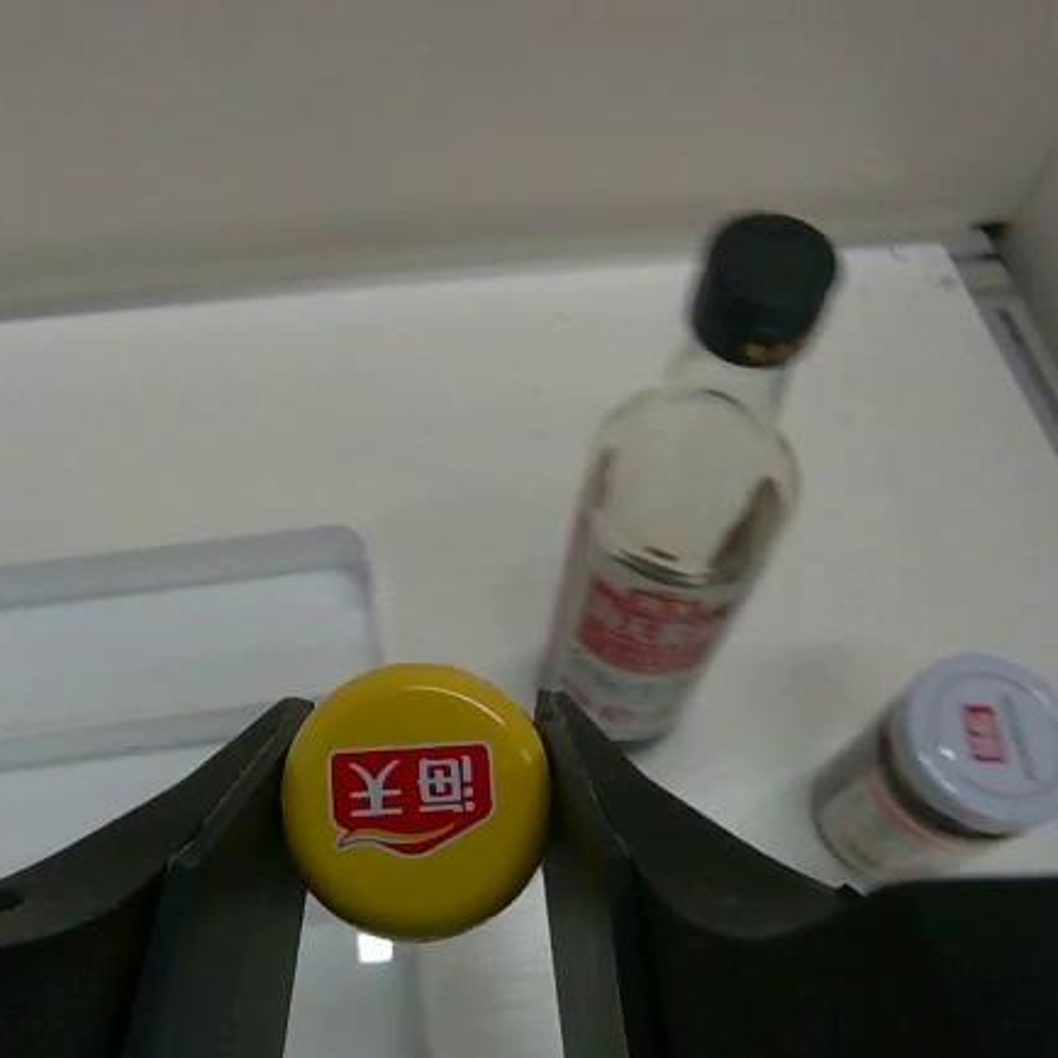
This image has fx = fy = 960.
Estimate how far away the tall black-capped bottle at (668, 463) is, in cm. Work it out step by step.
True span ~ 6.1 cm
Edges: (598, 429), (785, 519)
Span in the image = sqrt((785 - 598)**2 + (519 - 429)**2) = 208 px
Distance from the camera = focal length * true span / span in the image = 960 * 6.1 / 208 = 28.2 cm
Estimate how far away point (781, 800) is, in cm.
41.0
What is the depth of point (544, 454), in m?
0.498
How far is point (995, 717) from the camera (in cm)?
32.5
